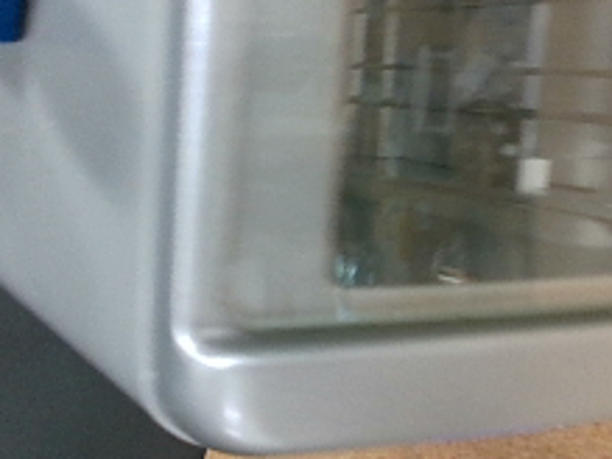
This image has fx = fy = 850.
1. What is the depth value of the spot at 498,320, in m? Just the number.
0.147
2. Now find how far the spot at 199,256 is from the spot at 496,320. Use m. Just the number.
0.052
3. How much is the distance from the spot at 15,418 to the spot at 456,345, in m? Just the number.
0.521
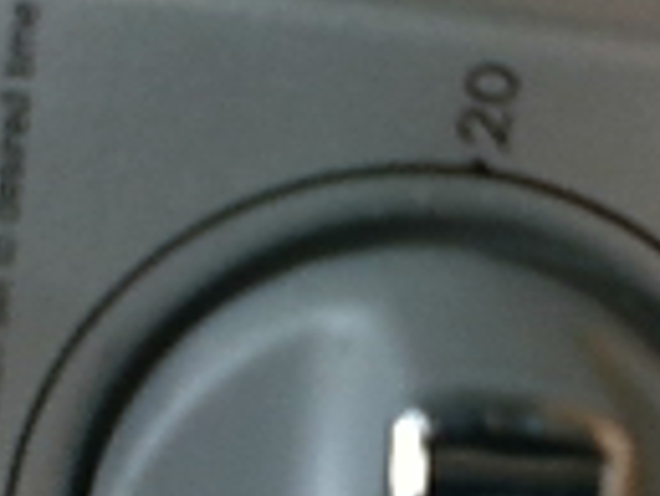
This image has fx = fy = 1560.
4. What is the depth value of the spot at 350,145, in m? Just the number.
0.078
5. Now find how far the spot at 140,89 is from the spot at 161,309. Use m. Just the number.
0.011
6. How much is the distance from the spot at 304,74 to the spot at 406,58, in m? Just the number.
0.005
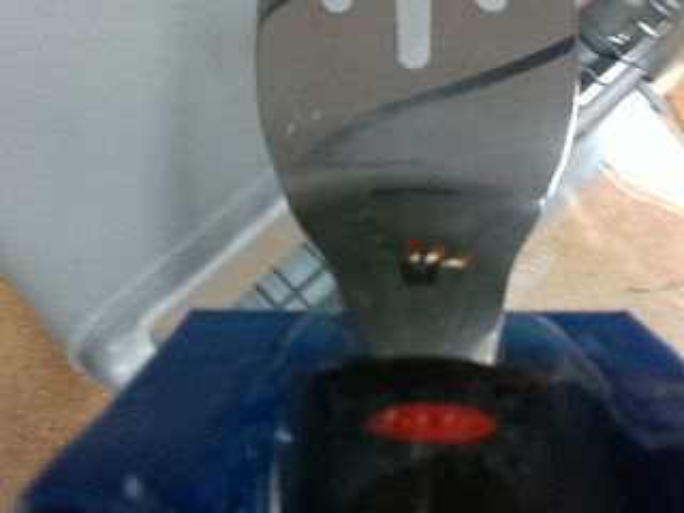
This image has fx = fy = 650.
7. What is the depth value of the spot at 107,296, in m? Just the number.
0.187
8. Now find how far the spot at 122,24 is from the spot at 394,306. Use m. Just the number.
0.158
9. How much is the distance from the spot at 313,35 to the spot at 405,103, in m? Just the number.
0.016
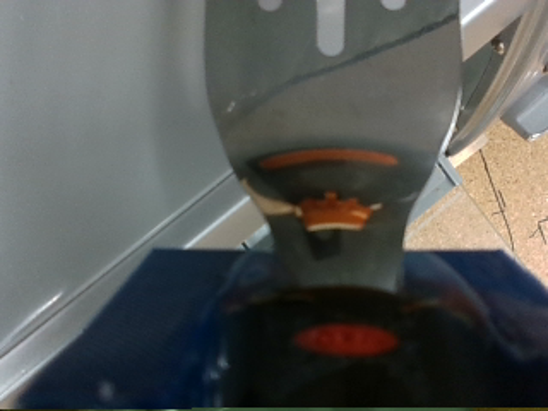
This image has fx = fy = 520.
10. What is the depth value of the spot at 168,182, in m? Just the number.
0.151
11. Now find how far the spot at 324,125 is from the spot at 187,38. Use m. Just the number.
0.081
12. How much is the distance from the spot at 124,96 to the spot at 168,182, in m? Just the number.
0.028
